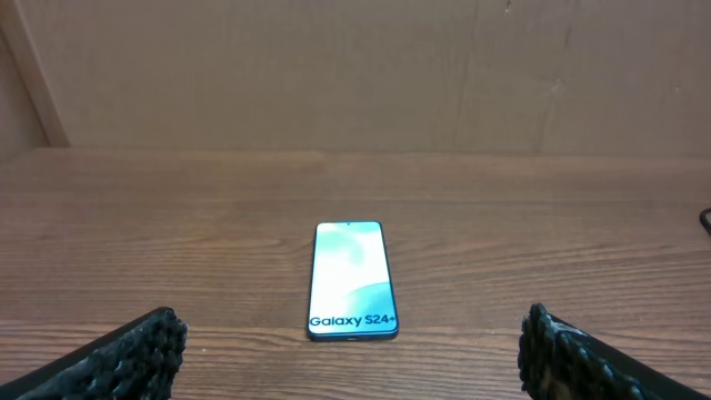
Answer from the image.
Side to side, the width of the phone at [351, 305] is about seven centimetres.
